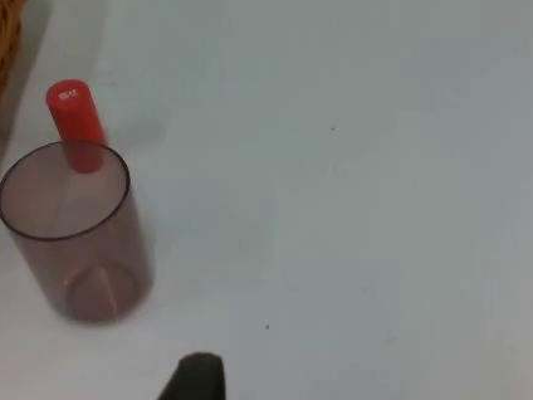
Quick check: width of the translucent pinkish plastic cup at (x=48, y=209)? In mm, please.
62 millimeters
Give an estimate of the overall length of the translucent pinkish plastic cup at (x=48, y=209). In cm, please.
10.6 centimeters
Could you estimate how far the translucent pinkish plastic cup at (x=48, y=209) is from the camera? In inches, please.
17.4 inches
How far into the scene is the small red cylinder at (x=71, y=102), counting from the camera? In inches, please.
19.7 inches
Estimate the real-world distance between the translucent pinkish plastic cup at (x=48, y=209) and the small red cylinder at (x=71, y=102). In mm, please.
91 millimeters
